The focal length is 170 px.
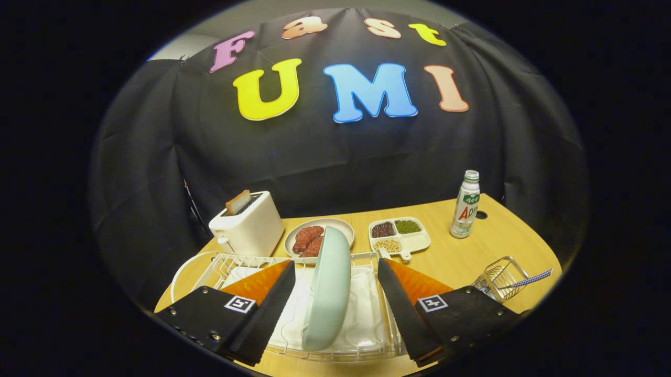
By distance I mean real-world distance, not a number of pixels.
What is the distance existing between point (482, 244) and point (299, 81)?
2.941 ft

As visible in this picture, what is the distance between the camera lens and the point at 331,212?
0.744m

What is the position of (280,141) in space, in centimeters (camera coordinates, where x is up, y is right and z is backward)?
(24.3, -23.3, -61.9)

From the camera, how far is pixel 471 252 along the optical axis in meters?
0.324

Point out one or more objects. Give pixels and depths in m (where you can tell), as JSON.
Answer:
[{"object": "white toaster", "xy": [246, 224], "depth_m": 0.351}, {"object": "blue-handled spoon", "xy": [530, 279]}, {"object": "white wire dish rack", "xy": [213, 269]}, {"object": "white bottle", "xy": [465, 204], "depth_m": 0.345}, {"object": "wire basket", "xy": [501, 277]}, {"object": "pale green plate", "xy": [327, 290]}]

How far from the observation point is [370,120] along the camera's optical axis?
1.987 ft

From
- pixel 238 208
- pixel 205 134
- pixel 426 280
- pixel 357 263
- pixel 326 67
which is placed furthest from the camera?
pixel 205 134

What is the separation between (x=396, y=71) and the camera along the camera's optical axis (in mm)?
512

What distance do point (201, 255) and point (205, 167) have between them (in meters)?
0.473

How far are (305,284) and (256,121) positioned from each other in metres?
0.674

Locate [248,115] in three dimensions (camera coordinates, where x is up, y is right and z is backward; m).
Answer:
(0.378, -0.380, -0.566)

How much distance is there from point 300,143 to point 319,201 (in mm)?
288

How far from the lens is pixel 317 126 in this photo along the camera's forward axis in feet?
1.991

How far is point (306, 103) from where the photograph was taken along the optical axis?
0.568 metres

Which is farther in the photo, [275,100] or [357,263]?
[275,100]

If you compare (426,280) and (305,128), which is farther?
(305,128)

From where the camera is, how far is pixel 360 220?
1.925 feet

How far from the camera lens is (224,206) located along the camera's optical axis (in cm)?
70.3
